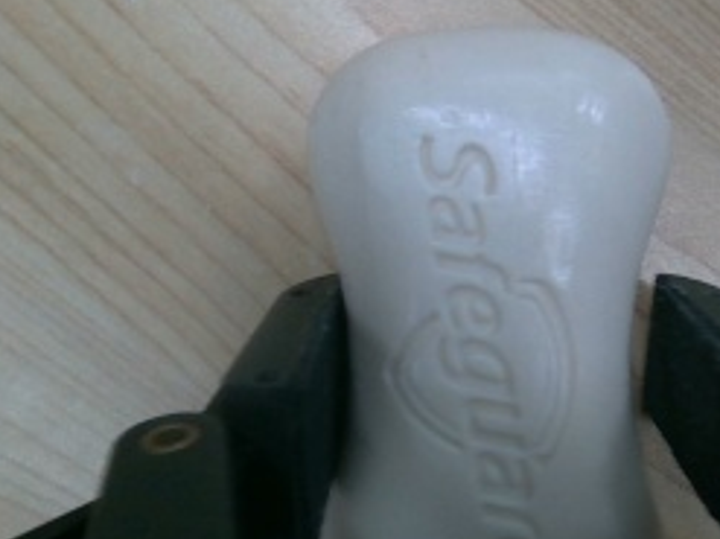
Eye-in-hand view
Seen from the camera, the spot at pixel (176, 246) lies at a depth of 5 inches.
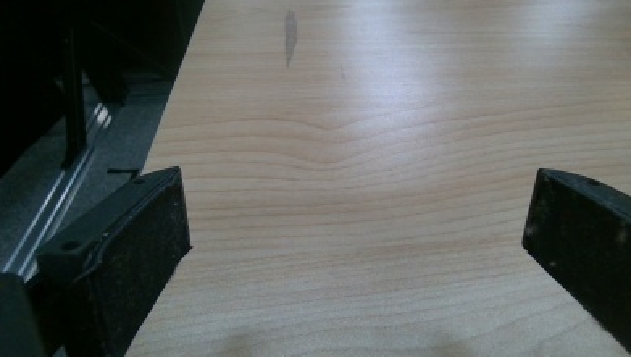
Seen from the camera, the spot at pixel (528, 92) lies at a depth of 9 inches.
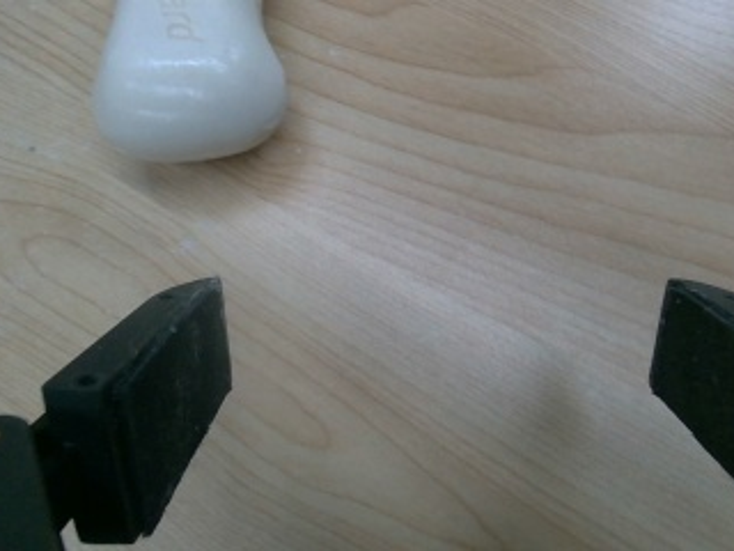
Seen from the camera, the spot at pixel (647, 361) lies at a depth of 5 inches.
